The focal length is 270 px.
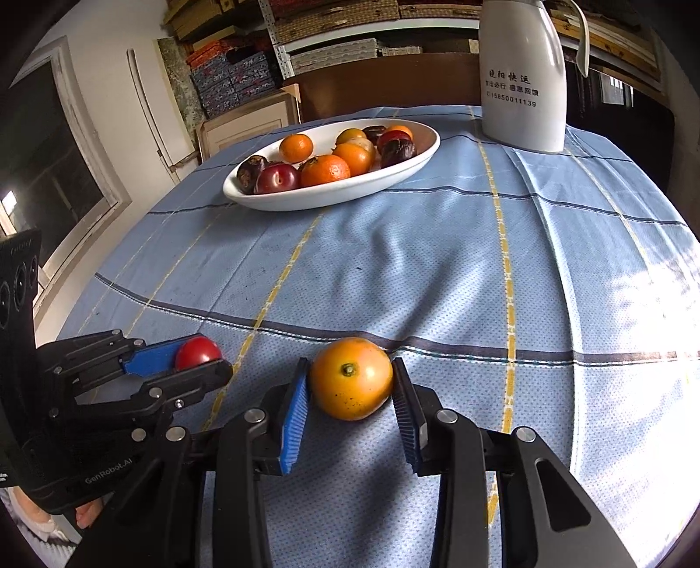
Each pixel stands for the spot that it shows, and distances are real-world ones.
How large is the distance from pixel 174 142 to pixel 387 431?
1631 millimetres

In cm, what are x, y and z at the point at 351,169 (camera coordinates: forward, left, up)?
(23.5, 0.1, 12.1)

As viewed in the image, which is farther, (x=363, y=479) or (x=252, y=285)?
(x=252, y=285)

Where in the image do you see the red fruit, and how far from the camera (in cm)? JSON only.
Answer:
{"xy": [197, 353], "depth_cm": 13.3}

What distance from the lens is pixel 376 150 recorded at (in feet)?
0.863

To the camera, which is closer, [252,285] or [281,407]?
[281,407]

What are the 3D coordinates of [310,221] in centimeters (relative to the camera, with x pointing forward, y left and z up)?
(23.3, 3.8, 6.8)

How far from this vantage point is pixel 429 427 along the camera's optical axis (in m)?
0.074

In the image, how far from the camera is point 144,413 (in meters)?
0.081

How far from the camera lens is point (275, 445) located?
0.225 ft

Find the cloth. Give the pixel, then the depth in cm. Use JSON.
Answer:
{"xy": [393, 271], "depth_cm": 17.3}

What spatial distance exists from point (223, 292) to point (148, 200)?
1.327 meters

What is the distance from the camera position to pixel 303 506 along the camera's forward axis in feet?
0.304

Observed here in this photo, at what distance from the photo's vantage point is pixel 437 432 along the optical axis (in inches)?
2.83

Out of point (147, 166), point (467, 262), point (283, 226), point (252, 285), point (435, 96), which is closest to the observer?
point (467, 262)

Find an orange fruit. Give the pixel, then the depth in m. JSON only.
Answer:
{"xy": [351, 378], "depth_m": 0.098}

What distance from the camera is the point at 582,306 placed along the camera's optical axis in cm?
12.3

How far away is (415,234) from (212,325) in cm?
16.5

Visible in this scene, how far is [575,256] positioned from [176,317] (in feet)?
1.061

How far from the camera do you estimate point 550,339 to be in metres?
0.118
